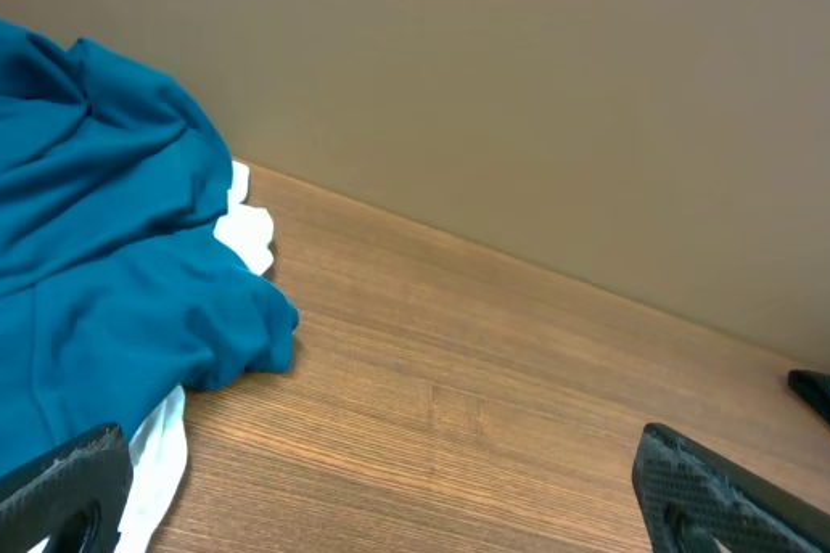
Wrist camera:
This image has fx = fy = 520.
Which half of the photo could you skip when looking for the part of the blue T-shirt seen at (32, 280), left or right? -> right
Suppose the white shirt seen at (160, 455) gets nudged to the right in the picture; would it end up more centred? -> yes
